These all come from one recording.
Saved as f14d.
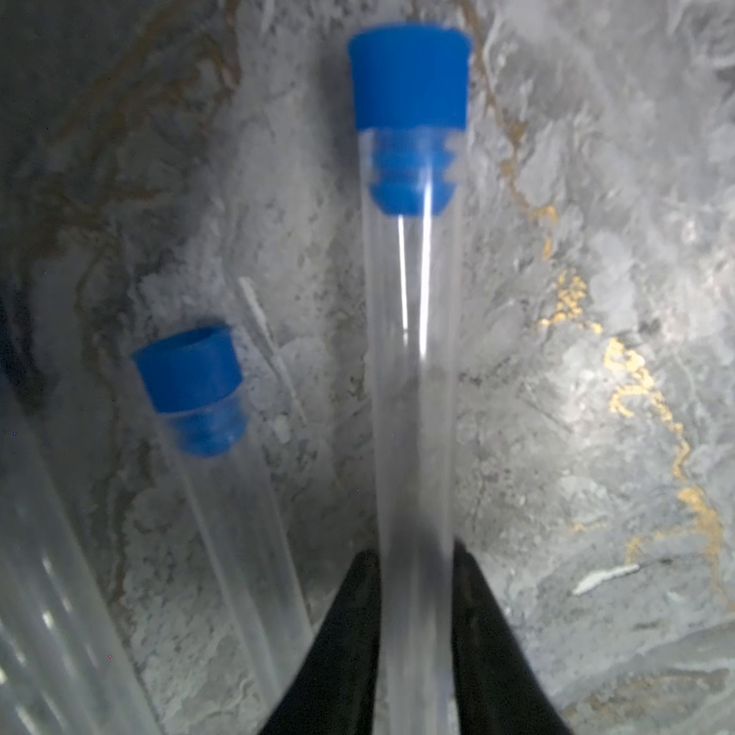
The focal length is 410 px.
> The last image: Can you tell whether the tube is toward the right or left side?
left
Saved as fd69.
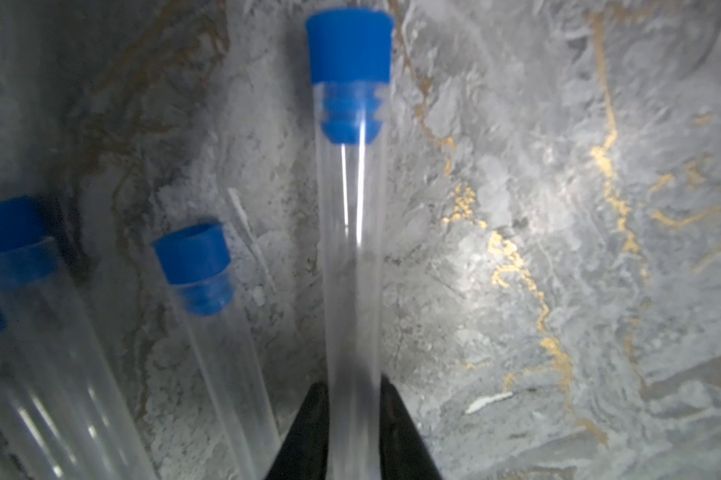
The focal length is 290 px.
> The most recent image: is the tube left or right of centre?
left
